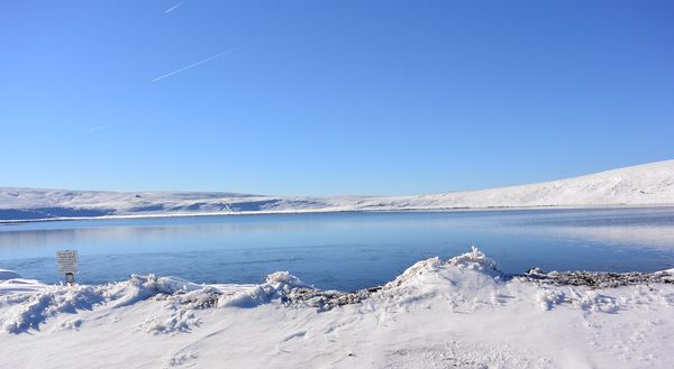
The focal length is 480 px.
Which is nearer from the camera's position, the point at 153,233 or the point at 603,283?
the point at 603,283

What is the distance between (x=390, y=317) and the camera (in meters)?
8.59

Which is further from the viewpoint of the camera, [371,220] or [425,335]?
[371,220]

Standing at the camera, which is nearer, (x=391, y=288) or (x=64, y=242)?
(x=391, y=288)

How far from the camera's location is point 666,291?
949cm

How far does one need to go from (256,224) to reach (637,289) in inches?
2399

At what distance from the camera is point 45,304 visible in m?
9.69

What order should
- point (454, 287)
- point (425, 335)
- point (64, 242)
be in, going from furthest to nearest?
point (64, 242) → point (454, 287) → point (425, 335)

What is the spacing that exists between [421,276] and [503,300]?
1796 millimetres

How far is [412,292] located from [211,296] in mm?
4119

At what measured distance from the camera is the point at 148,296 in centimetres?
1034

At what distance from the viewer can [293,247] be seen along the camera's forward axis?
33.0m

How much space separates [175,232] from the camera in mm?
56000

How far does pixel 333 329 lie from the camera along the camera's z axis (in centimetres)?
832

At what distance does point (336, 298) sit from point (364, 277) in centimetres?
848

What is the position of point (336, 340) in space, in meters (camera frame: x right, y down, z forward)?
(-0.01, 2.54, 7.86)

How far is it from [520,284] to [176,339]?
6.65 meters

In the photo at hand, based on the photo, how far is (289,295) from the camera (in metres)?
9.87

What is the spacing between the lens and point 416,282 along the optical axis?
1009 centimetres

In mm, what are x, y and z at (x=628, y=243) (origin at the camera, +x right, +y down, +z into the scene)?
(15730, 3213, 26062)

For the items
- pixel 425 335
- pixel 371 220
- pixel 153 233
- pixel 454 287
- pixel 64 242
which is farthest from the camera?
pixel 371 220

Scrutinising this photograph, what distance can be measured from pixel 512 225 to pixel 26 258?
3907 cm

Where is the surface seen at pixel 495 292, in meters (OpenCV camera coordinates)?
(3.09, 2.09, 9.38)
